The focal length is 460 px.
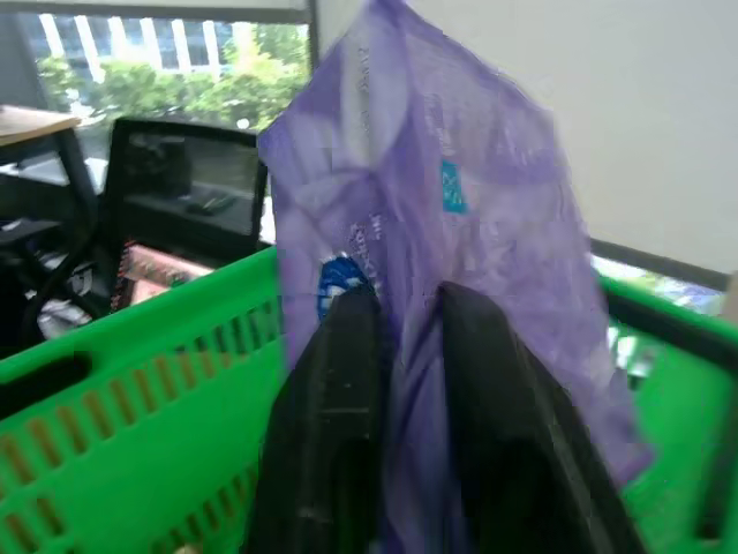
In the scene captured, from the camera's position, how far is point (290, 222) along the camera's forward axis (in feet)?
0.44

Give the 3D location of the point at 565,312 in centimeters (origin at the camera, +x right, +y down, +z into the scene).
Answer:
(5.7, 1.0, 13.2)

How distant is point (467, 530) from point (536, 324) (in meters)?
0.07

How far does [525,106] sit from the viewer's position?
13.7cm

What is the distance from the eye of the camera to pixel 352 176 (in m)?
0.11

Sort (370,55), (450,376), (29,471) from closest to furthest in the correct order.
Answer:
(450,376)
(370,55)
(29,471)

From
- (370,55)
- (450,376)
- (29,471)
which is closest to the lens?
(450,376)

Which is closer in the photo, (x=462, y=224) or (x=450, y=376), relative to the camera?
(x=450, y=376)

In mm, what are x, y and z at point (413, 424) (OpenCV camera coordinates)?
(7, 24, 76)

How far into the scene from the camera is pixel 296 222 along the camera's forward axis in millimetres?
130

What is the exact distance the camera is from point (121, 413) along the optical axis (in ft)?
0.74

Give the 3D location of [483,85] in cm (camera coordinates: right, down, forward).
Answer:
(3.2, -5.3, 12.5)

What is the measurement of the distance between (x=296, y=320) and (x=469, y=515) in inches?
3.37

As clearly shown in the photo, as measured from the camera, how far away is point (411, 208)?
95 mm

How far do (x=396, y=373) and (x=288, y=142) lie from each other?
0.265 feet

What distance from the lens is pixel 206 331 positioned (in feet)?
0.82

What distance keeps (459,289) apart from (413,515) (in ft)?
0.14

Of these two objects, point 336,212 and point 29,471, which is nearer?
point 336,212

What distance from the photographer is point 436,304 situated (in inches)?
3.51

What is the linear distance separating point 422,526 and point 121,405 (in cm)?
20.3

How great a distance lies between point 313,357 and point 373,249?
0.04 meters

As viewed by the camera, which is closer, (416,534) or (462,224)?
(416,534)

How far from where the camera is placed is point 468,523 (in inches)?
2.56
